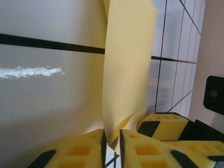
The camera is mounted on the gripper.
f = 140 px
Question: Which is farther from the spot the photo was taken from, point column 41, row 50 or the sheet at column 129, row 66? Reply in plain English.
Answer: Of point column 41, row 50 and the sheet at column 129, row 66, the more remote from the camera is the sheet at column 129, row 66.

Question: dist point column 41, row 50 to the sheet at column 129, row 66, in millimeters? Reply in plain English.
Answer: Taking depth into account, point column 41, row 50 and the sheet at column 129, row 66 are 78 mm apart.

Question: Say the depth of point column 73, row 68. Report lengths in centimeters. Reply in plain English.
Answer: In this image, the depth of point column 73, row 68 is roughly 8.2 cm.

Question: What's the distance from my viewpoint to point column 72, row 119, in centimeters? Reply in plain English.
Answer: From where the picture was taken, point column 72, row 119 is about 8.6 cm away.

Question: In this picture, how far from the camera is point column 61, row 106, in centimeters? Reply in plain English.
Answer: In this image, the depth of point column 61, row 106 is roughly 7.9 cm.

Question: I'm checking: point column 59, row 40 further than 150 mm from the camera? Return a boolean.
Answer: false

